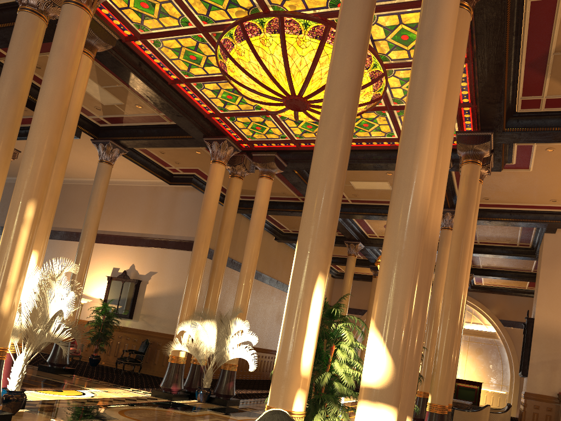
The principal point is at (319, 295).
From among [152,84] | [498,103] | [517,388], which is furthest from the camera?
[517,388]

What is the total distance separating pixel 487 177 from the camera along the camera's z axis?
1137 centimetres

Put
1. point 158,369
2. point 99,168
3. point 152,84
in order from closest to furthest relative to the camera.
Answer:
point 152,84, point 99,168, point 158,369

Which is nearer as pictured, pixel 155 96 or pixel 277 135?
pixel 155 96

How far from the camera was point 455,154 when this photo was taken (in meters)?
10.2

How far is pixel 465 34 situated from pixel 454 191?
7.58 metres

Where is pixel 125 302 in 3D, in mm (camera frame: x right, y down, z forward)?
(-6283, 225, 15526)

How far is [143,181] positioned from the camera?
16.2 meters

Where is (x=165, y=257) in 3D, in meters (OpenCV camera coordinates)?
(-4.93, -1.21, 15.37)

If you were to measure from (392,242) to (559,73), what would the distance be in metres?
5.27

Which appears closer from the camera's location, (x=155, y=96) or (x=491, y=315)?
(x=155, y=96)

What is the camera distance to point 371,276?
26221 millimetres

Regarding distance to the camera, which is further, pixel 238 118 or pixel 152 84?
pixel 238 118

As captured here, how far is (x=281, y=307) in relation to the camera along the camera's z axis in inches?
851

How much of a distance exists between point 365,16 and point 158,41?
195 inches

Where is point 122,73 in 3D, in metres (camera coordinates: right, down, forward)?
(-3.63, -4.05, 8.72)

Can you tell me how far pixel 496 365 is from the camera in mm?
23866

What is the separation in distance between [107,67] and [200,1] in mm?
2659

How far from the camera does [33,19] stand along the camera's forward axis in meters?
6.44

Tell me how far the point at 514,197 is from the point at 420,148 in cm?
923

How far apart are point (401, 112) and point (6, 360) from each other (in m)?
7.70

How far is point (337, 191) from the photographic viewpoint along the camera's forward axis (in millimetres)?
4419

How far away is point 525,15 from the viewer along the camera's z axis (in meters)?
6.20
